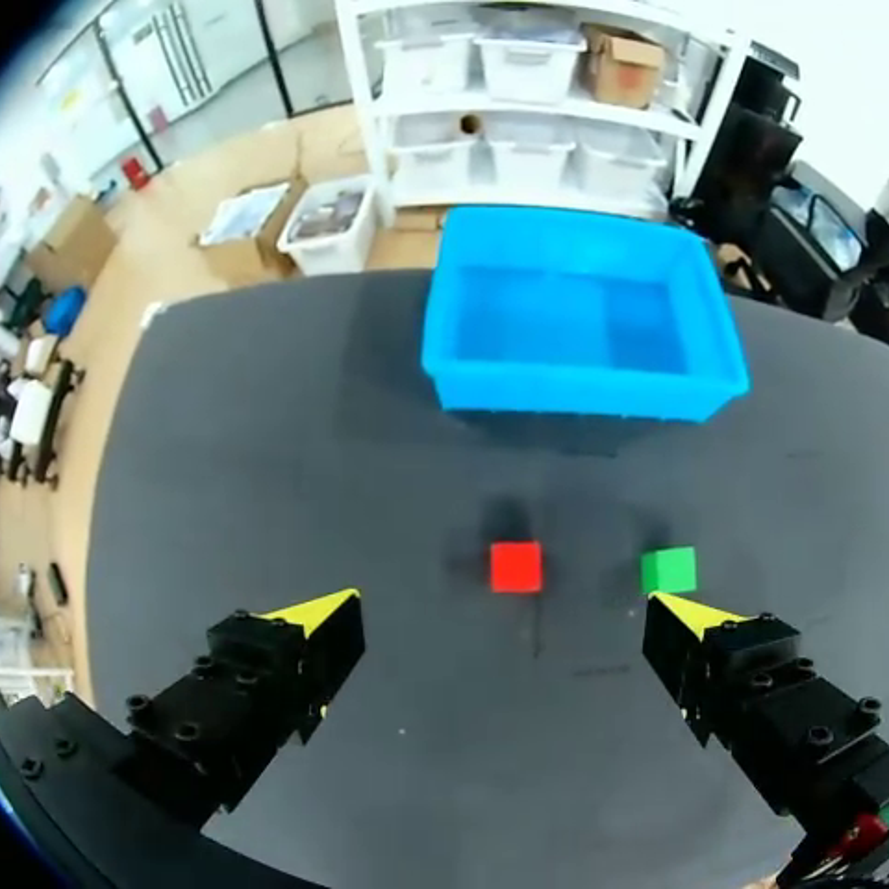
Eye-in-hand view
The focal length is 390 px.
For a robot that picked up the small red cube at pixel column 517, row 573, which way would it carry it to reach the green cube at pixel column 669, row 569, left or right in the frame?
right
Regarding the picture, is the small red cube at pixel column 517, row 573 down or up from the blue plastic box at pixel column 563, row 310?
down
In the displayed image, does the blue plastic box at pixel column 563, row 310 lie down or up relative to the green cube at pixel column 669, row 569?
up
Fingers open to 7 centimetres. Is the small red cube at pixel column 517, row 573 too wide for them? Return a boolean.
false
